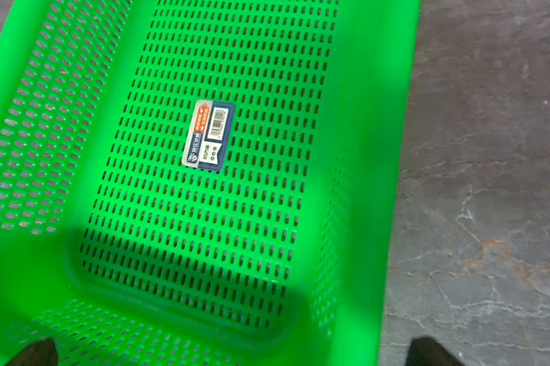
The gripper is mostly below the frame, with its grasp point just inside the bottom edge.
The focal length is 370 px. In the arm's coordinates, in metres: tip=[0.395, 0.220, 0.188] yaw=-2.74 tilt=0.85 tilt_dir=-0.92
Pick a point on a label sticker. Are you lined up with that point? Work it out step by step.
Label sticker: pixel (207, 136)
Spot straight below the gripper: (290, 325)
Gap right in the image: about -0.061 m
Gap up in the image: about 0.132 m
Image right, in the arm's axes = (cos(yaw), sin(yaw)) = (cos(-2.74), sin(-2.74)) = (-0.920, -0.391)
Image up, in the arm's axes = (-sin(yaw), cos(yaw)) = (0.391, -0.920)
Move = gap right * image right + gap up * image up = -0.061 * (-0.920, -0.391) + 0.132 * (0.391, -0.920) = (0.108, -0.098) m
Target = tip + move = (0.395, 0.220) + (0.108, -0.098) = (0.503, 0.122) m
Length of the move = sqrt(0.108^2 + (-0.098)^2) = 0.146 m
Lined up (within 0.02 m)? 0.146 >= 0.02, so no
